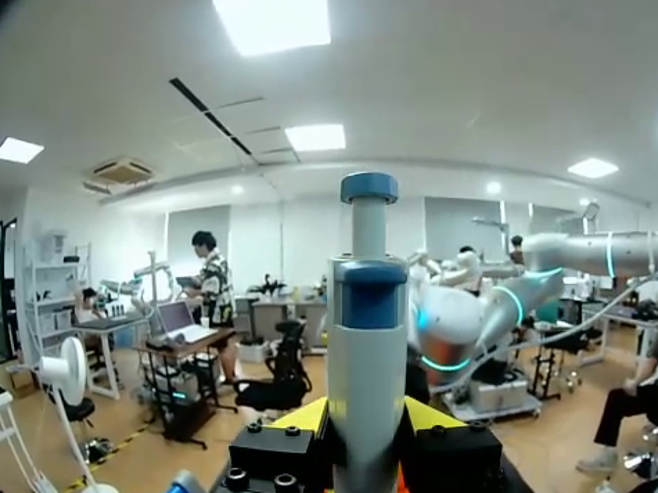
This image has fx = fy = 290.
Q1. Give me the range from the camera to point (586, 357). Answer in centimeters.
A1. 248.6

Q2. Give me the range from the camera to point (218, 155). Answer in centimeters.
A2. 336.7

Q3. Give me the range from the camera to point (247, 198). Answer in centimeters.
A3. 529.2

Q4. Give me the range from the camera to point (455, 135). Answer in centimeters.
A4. 287.7

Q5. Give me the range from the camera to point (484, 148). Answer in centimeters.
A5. 311.2

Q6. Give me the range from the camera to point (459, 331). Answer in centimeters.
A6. 36.6

